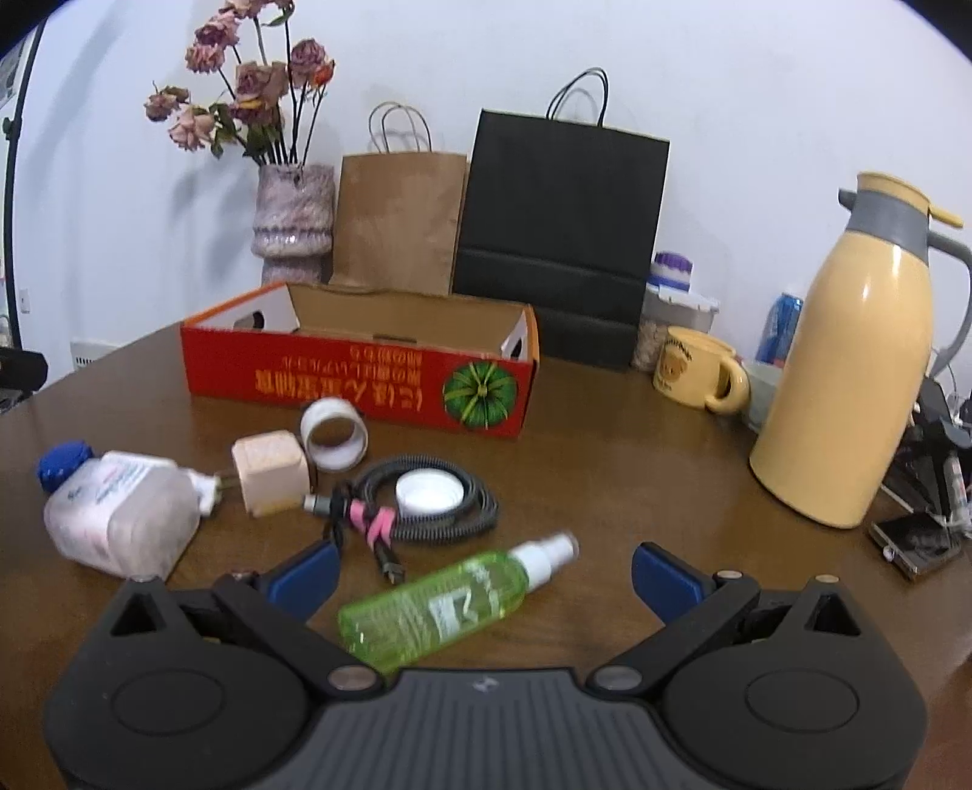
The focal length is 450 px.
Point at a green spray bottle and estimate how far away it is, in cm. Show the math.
Position in the image: (453, 599)
Edges: (449, 565), (475, 632)
Size in pixels = √((475 − 449)² + (632 − 565)²) = 72 px
Actual size ≈ 3.1 cm
Distance = focal length × actual size ÷ size in pixels = 450 × 3.1 ÷ 72 = 19.4 cm
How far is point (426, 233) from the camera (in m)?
0.587
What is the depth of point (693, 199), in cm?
56.1
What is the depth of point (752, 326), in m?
0.630
